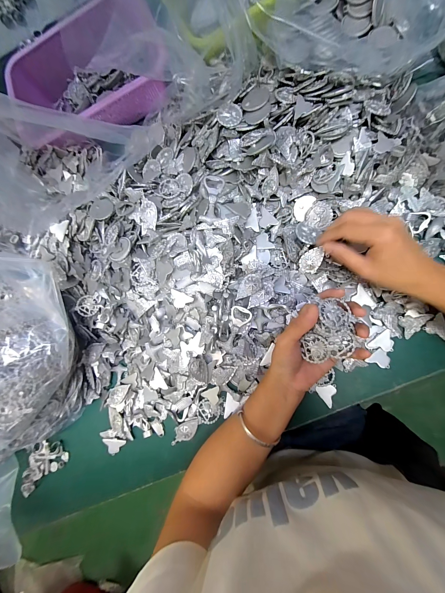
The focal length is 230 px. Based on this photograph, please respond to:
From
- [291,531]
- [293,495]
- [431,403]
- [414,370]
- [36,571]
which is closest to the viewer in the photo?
[291,531]

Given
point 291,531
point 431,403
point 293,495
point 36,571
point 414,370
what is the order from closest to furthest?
point 291,531 → point 293,495 → point 414,370 → point 431,403 → point 36,571

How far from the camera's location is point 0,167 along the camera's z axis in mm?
363

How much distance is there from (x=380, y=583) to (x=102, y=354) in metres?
0.394

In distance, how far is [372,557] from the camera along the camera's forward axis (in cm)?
17.3

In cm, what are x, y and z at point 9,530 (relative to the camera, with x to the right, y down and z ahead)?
(-33.2, 36.4, 36.4)

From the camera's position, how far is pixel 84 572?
1.019 m

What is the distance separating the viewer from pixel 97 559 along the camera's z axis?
1.042m

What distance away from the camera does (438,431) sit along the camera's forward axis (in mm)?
894

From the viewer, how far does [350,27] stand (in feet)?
1.094

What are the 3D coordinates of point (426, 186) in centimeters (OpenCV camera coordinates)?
(27.8, -15.0, 31.8)

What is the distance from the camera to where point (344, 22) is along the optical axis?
0.334 metres

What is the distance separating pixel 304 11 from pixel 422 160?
285 mm

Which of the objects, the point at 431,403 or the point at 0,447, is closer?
the point at 0,447

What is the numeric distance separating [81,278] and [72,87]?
0.407 metres

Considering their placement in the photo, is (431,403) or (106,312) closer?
(106,312)

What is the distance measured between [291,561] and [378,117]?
497mm

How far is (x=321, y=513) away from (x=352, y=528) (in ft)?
0.085

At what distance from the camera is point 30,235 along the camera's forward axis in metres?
0.409

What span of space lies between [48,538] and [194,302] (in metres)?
1.521

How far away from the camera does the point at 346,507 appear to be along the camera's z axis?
0.208m

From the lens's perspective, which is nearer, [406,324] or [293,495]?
[293,495]

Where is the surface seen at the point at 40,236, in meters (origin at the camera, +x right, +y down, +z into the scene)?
(-0.319, -0.105, 0.411)
